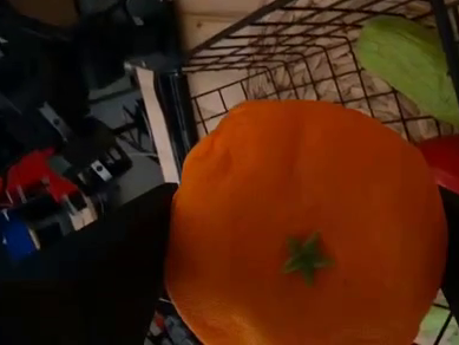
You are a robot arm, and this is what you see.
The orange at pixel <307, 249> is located 3.2 centimeters from the end effector's fingertips.
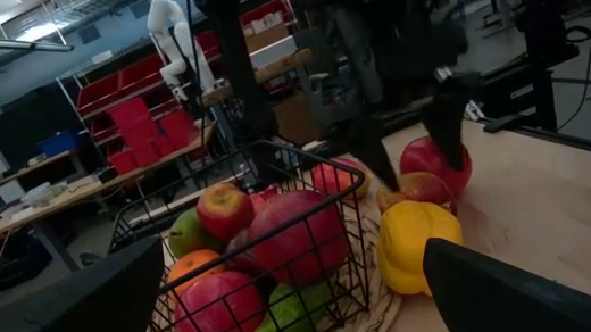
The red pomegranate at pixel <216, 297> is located 21.0 centimeters from the end effector's fingertips.
